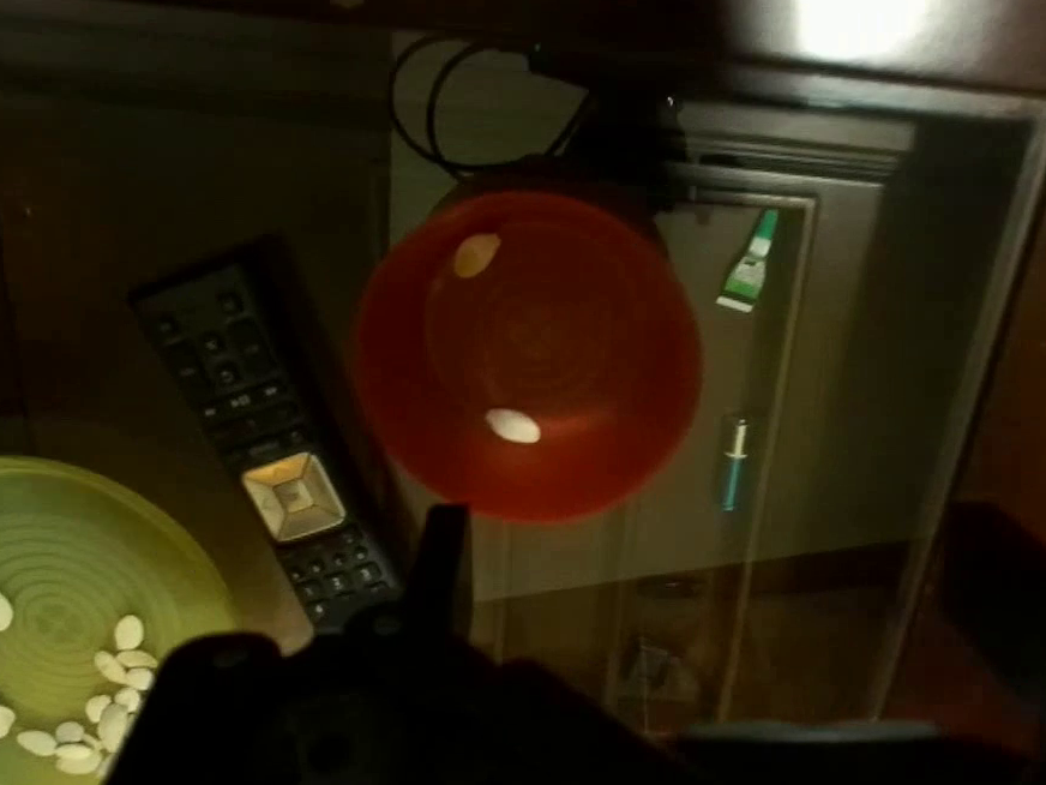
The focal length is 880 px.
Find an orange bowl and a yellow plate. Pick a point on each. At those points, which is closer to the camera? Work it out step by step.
Orange bowl: at (541, 342), depth ~ 33.8 cm
Yellow plate: at (62, 552), depth ~ 39.1 cm
Compare the depths: 33.8 < 39.1
Answer: orange bowl
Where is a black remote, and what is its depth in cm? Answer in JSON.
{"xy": [259, 425], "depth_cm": 33.6}
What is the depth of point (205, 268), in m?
0.318
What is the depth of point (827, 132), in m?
0.317
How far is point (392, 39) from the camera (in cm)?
30.6
